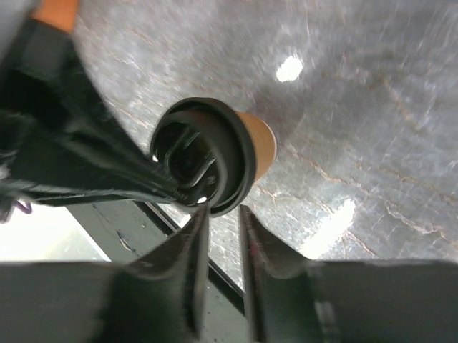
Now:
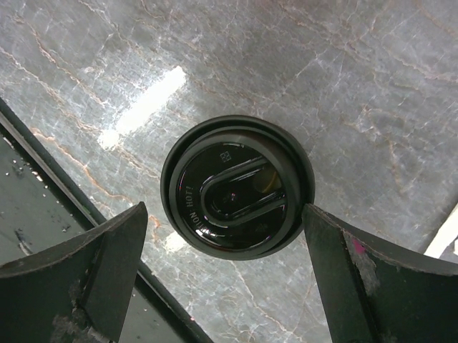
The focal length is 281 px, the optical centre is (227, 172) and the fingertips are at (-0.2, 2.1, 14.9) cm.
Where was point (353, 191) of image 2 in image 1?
[359, 141]
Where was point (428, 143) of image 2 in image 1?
[432, 64]
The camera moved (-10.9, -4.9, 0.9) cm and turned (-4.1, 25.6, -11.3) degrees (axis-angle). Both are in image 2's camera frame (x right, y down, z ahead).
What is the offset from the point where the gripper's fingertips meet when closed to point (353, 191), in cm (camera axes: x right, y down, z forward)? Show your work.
In image 1: (359, 141)
Lens distortion: small
With the camera's turn undone = (359, 141) rotated by (4.1, -25.6, 11.3) degrees = (231, 137)
Shift in x = 231 - 353 = -122 px
Pixels from centre = 231 - 227 = 4 px
Depth = (focal length · move right - pixels from centre · move ahead) / shift = (281 · (-10.9) - 4 · 0.9) / (-122) = (-3062.9 - 3.6) / (-122) = -3066.5 / (-122) = 25.1 cm
Right of the camera = (x - centre x) · depth / focal length = (353 - 227) · 25.1 / 281 = 11.3 cm
Down from the camera = (y - centre y) · depth / focal length = (191 - 172) · 25.1 / 281 = 1.7 cm
From the fingertips = (right, down, depth) - fingertips = (11.3, 1.7, 25.1) - (-0.2, 2.1, 14.9) = (11.5, -0.4, 10.2) cm
Between the fingers? no
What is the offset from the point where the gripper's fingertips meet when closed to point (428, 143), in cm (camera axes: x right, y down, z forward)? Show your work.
In image 1: (432, 64)
Lens distortion: small
With the camera's turn undone = (432, 64) rotated by (4.1, -25.6, 11.3) degrees = (297, 88)
Shift in x = 297 - 428 = -131 px
Pixels from centre = 297 - 227 = 70 px
Depth = (focal length · move right - pixels from centre · move ahead) / shift = (281 · (-10.9) - 70 · 0.9) / (-131) = (-3062.9 - 63) / (-131) = -3125.9 / (-131) = 23.9 cm
Right of the camera ≈ 17.3 cm
Down from the camera ≈ -2.4 cm
From the fingertips = (right, down, depth) - fingertips = (17.3, -2.4, 23.9) - (-0.2, 2.1, 14.9) = (17.5, -4.5, 9.0) cm
Between the fingers? no
